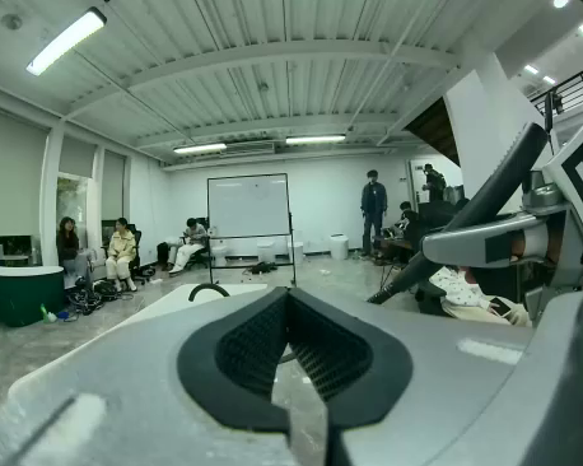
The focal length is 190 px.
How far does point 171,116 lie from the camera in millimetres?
2415

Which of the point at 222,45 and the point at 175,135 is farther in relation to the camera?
the point at 175,135

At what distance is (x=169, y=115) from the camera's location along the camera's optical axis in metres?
2.36

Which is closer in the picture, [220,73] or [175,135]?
[220,73]

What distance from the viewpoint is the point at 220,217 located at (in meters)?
2.56

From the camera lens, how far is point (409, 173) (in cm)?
425.9

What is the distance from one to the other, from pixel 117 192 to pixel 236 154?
2.67 metres

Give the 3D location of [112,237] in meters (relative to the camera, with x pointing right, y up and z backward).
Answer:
(-2.802, -0.196, -2.388)

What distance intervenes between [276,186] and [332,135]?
1.56 metres

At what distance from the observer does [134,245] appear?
258.6 cm

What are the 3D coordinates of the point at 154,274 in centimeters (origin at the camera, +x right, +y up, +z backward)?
(-261.5, -89.5, -327.9)

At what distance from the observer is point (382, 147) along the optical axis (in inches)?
154.38

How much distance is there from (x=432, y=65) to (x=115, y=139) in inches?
192.17

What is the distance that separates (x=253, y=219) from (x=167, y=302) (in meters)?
1.59

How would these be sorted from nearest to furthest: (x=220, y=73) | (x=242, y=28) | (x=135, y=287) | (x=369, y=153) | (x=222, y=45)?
(x=242, y=28) < (x=222, y=45) < (x=220, y=73) < (x=135, y=287) < (x=369, y=153)

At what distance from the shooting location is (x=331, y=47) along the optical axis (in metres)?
1.27

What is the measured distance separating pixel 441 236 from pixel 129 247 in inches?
140.62

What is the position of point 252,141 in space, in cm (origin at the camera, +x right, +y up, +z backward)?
(-78.1, 180.9, -349.9)

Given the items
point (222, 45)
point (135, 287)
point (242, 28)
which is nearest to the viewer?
point (242, 28)

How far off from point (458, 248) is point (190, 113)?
135.85 inches

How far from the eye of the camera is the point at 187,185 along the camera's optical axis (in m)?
4.38

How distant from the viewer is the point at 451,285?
89.2 cm

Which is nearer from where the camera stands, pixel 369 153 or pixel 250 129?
pixel 250 129
